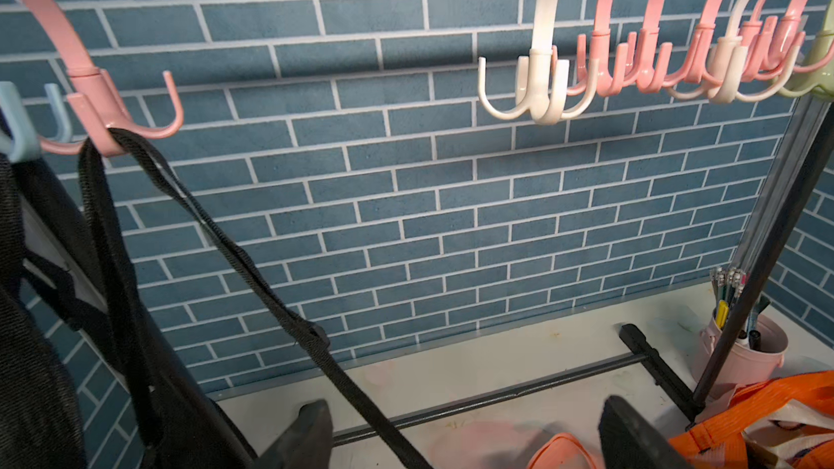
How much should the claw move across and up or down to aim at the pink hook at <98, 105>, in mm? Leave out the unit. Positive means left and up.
[186, 55]

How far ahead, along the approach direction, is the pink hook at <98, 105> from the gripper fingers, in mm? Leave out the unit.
113

